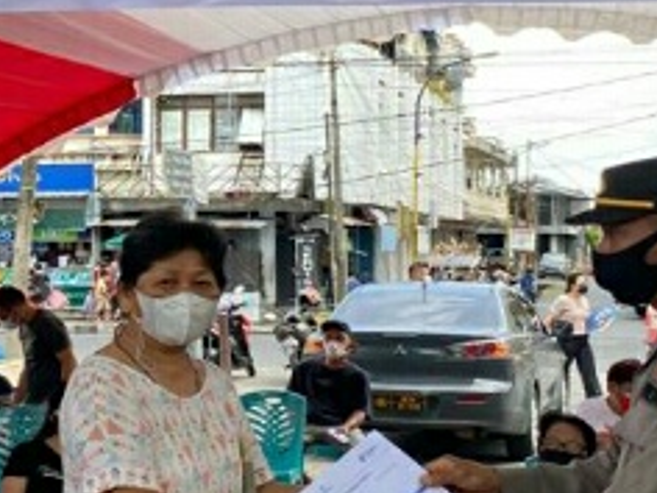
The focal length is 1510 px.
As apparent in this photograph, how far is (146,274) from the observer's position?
2906 mm

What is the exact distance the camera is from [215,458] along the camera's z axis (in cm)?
289

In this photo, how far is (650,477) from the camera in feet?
8.06

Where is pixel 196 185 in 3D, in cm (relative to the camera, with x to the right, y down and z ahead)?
(-372, -172, 4243)

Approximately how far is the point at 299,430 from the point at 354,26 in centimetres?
268

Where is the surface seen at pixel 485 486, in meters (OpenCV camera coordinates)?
(0.30, 0.46, 2.90)

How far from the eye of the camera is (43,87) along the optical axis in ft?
27.1

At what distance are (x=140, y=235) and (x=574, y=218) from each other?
84 centimetres

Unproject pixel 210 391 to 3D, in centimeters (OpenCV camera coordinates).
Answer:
(-24, 29, 301)

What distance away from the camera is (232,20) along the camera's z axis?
740 centimetres

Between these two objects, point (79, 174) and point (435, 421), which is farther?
point (79, 174)

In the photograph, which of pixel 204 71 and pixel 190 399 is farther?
pixel 204 71

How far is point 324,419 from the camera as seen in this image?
10022 mm

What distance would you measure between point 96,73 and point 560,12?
254 centimetres

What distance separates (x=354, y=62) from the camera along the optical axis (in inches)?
1776

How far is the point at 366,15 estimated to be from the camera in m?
7.45

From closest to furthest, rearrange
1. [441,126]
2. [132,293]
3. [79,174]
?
[132,293]
[79,174]
[441,126]

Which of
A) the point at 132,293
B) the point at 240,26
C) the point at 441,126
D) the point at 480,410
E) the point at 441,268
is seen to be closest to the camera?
the point at 132,293

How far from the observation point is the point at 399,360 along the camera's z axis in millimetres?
12744

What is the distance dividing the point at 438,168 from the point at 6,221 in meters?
29.7

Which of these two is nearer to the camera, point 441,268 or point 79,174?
point 79,174

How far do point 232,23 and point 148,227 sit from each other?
4.62 m

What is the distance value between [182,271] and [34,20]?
159 inches
